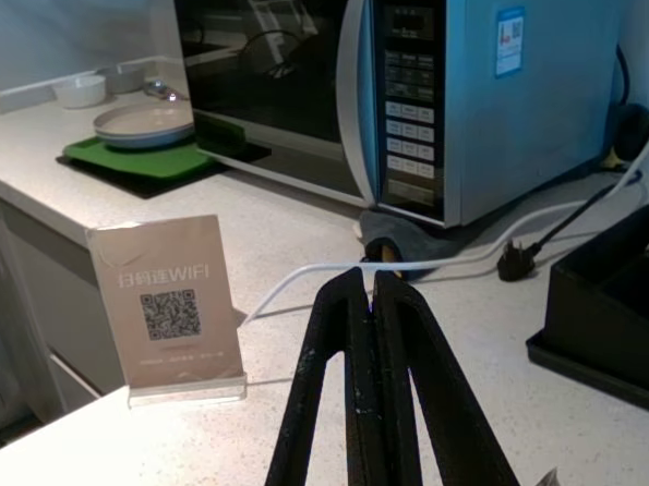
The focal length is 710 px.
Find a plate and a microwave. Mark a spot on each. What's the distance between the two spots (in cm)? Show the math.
Plate: at (144, 125), depth ≈ 115.7 cm
Microwave: at (400, 63), depth ≈ 71.7 cm
Difference across the image ≈ 36.6 cm
Depth difference = 115.7 − 71.7 = 44.0 cm
Straight-line distance = √(difference across the image² + depth difference²) = √(36.6² + 44.0²) = 57.2 cm
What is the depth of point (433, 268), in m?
0.754
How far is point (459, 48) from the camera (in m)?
0.677
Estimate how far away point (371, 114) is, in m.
0.766
